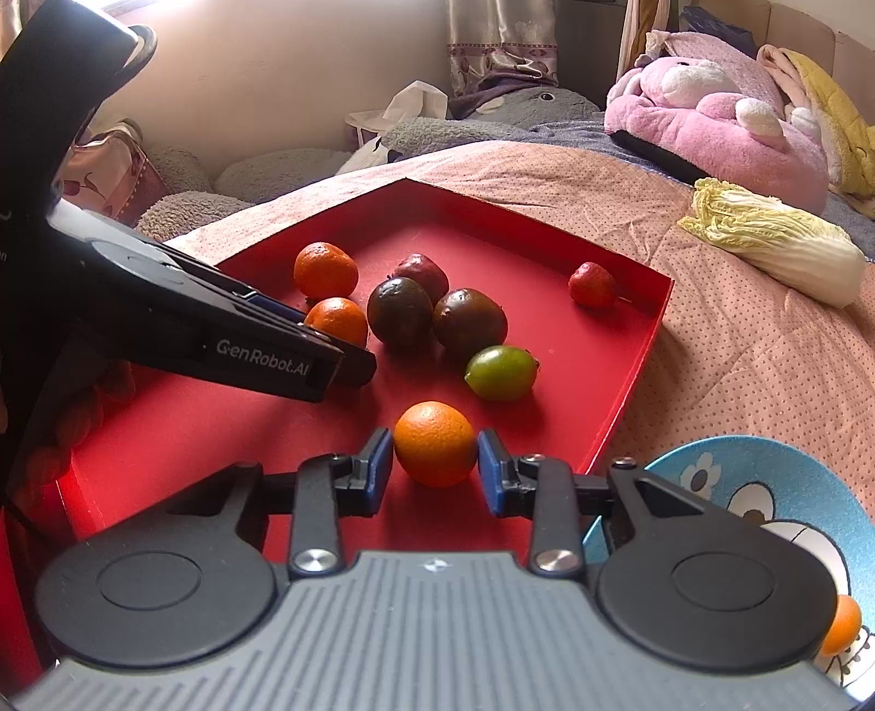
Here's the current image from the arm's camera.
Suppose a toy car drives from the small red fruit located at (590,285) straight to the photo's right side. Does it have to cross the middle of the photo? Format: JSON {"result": "no"}
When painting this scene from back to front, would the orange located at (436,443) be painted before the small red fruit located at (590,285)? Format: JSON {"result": "no"}
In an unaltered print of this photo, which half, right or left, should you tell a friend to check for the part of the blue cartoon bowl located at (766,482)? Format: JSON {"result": "right"}
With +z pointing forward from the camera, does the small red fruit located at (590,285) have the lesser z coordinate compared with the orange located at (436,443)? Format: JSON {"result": "no"}
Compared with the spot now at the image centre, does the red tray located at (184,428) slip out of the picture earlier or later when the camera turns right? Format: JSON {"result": "earlier"}
